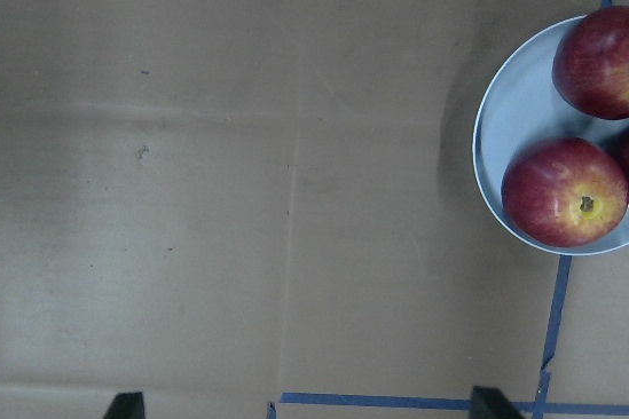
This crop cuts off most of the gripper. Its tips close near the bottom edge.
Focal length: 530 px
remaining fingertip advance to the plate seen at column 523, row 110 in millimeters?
266 millimeters
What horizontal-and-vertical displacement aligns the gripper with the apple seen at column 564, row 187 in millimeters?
right: 190 millimeters; up: 54 millimeters
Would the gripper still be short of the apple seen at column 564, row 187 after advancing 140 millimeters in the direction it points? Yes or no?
yes
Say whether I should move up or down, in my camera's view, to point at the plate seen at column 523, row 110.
up
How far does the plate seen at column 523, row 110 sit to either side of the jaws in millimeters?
right: 186 millimeters
